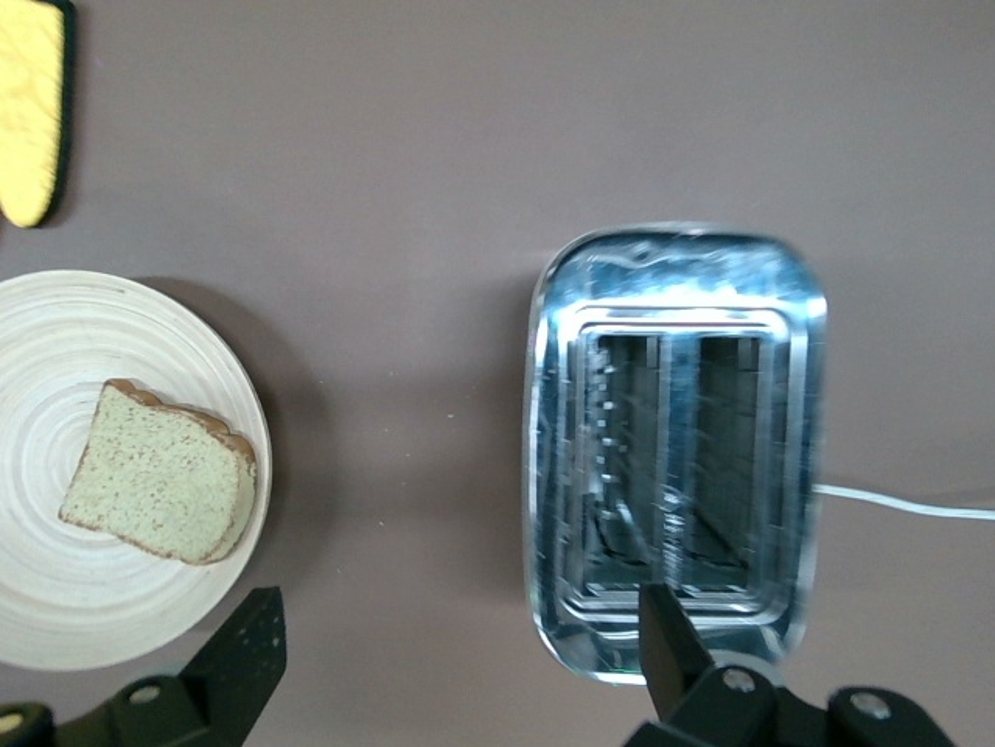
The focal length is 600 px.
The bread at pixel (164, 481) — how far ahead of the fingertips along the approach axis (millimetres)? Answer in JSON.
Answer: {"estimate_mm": 317}
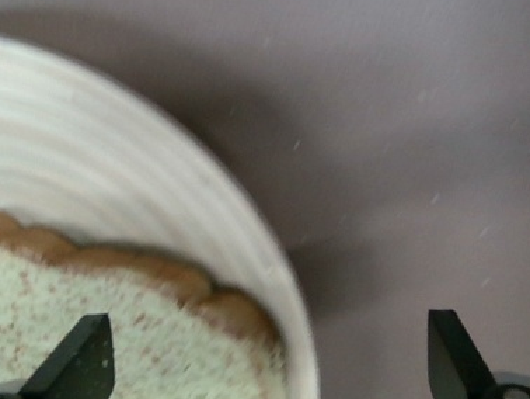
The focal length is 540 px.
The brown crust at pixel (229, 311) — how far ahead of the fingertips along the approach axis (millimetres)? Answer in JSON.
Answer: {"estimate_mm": 40}
